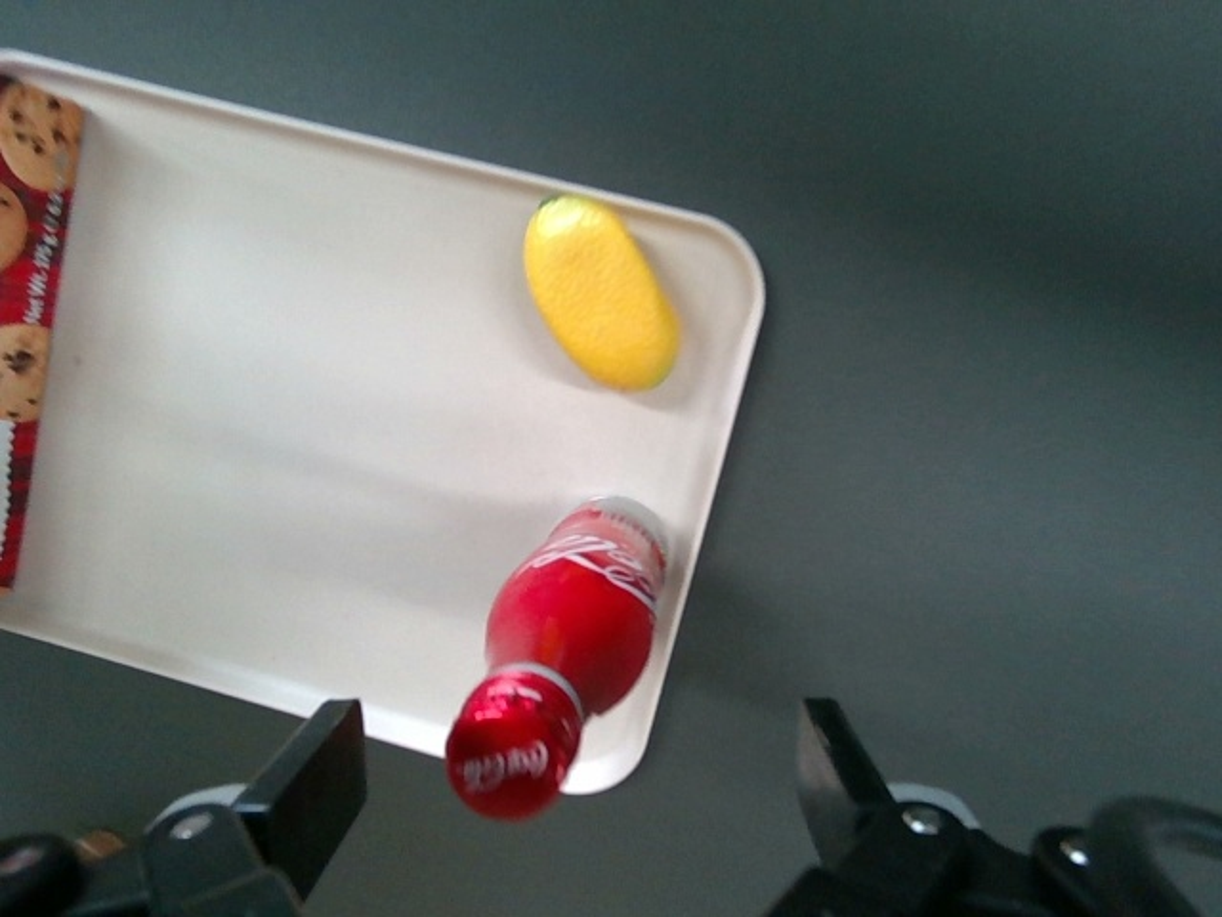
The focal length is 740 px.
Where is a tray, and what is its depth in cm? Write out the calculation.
Pixel: (285, 440)
Opposite edges: (257, 704), (391, 144)
Apparent span = √((391 - 257)² + (704 - 144)²) = 576 px
Actual span ≈ 27.7 cm
Depth = focal length · actual span / apparent span = 740 · 27.7 / 576 = 35.6 cm
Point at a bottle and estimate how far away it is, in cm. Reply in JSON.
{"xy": [569, 642], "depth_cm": 20.6}
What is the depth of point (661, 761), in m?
0.353
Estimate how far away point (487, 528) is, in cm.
34.6
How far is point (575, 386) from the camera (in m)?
0.334
